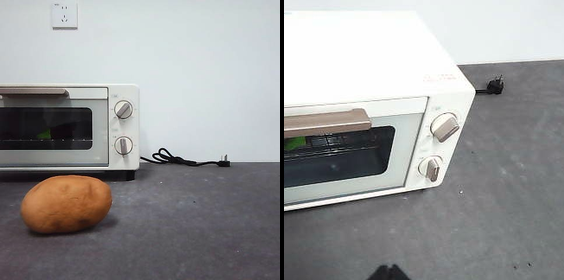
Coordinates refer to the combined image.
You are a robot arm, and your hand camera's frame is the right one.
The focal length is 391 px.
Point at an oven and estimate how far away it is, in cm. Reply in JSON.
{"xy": [295, 56], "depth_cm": 46.8}
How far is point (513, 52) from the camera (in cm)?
96.2
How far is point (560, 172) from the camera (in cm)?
72.5
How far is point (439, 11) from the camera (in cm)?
81.5
